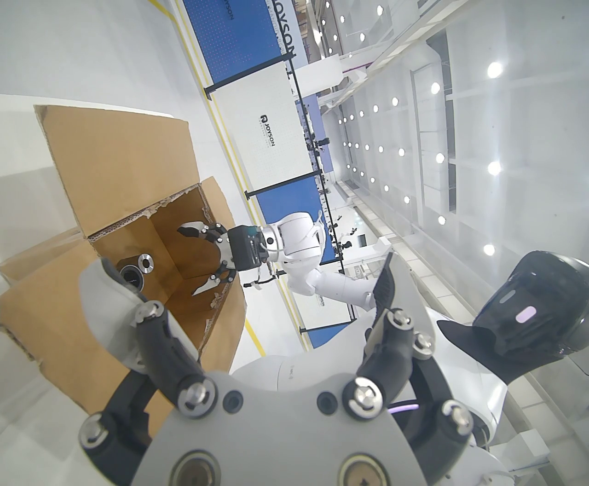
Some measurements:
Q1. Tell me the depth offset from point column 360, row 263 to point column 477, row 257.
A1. -1.8 metres

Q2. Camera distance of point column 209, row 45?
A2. 2.4 metres

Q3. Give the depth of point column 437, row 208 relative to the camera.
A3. 5.6 metres

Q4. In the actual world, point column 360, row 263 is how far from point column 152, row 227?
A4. 6.7 metres

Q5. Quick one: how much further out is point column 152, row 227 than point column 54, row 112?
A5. 0.4 metres

